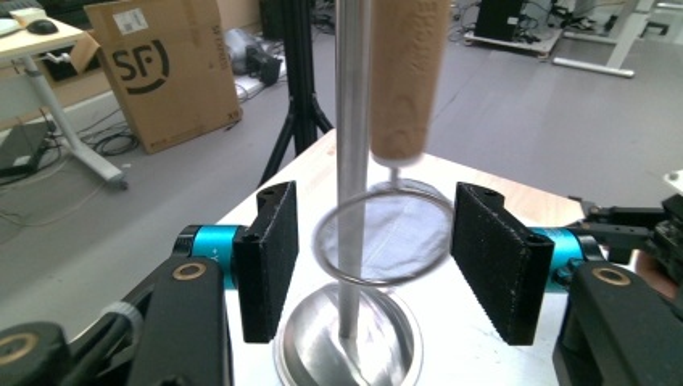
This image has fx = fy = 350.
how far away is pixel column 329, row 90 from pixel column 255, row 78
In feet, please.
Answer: 1.6 feet
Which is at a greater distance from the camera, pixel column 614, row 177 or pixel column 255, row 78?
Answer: Pixel column 255, row 78
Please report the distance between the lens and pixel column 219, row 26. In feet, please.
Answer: 5.4 feet
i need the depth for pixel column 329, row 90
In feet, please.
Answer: 7.7 feet
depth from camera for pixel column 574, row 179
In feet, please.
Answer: 5.4 feet
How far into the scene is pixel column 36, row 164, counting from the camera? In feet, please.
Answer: 5.2 feet
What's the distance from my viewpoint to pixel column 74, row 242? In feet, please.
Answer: 4.2 feet
